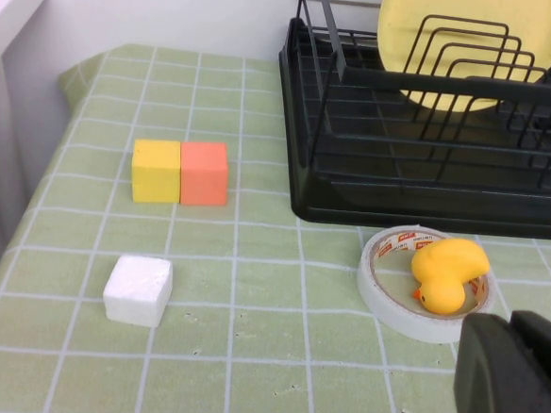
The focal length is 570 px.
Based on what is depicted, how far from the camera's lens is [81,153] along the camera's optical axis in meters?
0.500

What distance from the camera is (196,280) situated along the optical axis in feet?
1.319

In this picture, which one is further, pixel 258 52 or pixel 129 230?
pixel 258 52

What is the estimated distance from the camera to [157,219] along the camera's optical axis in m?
0.446

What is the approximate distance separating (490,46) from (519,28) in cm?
3.1

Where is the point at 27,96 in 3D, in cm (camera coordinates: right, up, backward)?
(-32.2, 14.3, -75.2)

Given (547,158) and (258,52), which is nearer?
(547,158)

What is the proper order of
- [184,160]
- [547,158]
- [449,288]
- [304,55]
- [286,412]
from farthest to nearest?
[304,55] → [547,158] → [184,160] → [449,288] → [286,412]

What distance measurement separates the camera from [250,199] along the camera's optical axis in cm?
48.1

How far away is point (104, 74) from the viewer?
0.612m

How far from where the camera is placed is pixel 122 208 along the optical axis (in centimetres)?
45.1

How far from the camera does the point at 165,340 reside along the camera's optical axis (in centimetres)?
36.1

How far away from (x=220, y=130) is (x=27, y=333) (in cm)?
27.3

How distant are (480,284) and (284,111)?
0.279 meters

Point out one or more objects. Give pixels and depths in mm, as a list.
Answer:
- yellow plate [475,33]: 559 mm
- rack [437,156]: 523 mm

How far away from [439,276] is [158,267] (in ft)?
0.633

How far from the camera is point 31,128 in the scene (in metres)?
0.783

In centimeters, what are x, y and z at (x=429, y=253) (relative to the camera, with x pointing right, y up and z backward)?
(11.0, -3.3, -40.6)
